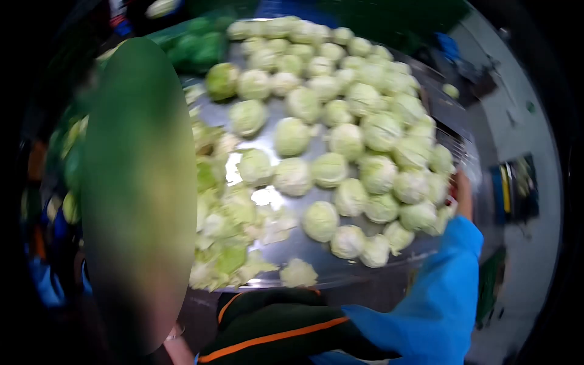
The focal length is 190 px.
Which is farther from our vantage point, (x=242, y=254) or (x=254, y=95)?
(x=254, y=95)

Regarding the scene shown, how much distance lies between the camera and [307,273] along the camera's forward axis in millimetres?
486

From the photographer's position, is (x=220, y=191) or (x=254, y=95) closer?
(x=220, y=191)

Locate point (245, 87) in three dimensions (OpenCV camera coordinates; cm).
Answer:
(-16.6, -28.1, 50.6)

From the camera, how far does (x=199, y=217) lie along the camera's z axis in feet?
1.340

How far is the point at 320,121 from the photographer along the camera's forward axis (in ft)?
1.898

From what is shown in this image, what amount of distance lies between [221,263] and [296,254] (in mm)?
221

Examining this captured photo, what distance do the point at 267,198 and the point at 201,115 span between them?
0.341 m

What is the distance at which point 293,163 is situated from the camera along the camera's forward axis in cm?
48.1

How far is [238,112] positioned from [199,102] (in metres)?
0.197

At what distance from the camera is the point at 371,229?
608 millimetres

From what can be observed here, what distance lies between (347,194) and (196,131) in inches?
17.28

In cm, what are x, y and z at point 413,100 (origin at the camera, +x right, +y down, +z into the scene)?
(41.7, -28.8, 55.3)

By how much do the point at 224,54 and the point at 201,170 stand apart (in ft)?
1.562

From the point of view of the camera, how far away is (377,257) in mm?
478

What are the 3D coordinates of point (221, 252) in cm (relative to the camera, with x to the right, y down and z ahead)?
(-21.6, 20.2, 45.4)

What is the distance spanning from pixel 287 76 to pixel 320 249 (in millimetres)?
552

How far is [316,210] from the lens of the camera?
471 millimetres

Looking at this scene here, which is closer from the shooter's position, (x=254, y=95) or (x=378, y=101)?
(x=378, y=101)

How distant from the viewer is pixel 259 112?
51.9 cm

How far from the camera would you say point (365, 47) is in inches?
26.30
